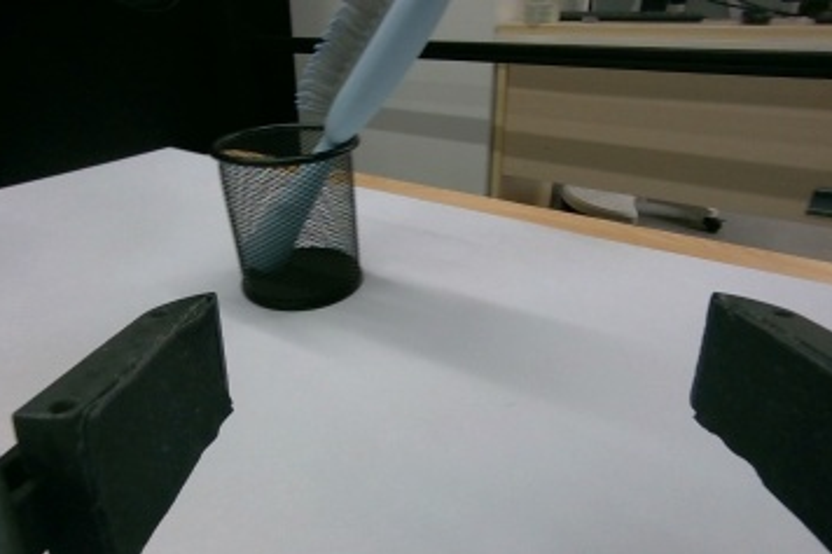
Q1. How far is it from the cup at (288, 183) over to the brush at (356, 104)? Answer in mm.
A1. They're about 57 millimeters apart.

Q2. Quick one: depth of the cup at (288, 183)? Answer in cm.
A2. Roughly 28.0 centimeters from the viewpoint.

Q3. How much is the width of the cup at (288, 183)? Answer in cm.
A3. Roughly 7.4 centimeters.

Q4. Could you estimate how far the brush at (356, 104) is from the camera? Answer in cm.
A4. Estimated at 26.0 centimeters.

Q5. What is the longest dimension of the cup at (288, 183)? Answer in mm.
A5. Roughly 126 millimeters at its longest.

